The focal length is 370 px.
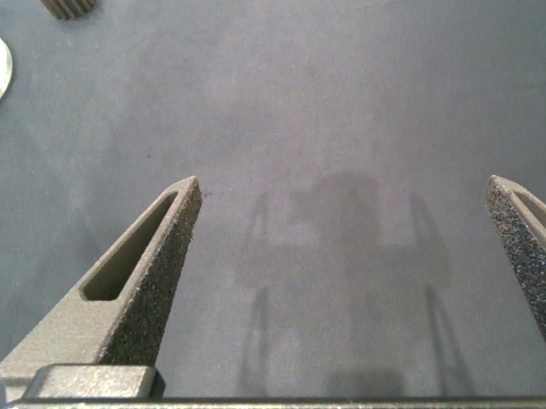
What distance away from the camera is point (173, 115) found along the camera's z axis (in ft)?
0.96

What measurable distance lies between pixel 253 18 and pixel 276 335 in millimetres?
263

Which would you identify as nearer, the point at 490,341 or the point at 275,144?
the point at 490,341

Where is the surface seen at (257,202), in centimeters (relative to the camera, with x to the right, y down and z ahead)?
(-1.0, -0.1, 25.2)

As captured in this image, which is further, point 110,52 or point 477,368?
point 110,52

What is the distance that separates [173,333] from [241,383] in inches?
2.00

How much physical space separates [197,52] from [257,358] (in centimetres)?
24.6

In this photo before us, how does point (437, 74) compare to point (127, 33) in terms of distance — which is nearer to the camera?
point (437, 74)

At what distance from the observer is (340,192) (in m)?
0.25

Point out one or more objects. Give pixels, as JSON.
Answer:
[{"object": "gear", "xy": [71, 6]}]

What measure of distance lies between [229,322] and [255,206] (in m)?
0.08

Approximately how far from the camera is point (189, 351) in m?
0.22

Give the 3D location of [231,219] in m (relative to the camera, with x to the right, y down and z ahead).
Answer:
(-0.027, 0.010, 0.250)

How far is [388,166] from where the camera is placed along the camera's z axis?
248mm

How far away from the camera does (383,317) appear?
0.21 metres

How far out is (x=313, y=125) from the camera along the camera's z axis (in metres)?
0.27

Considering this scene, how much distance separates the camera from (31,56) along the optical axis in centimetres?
34.4

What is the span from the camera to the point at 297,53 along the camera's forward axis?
0.987 ft
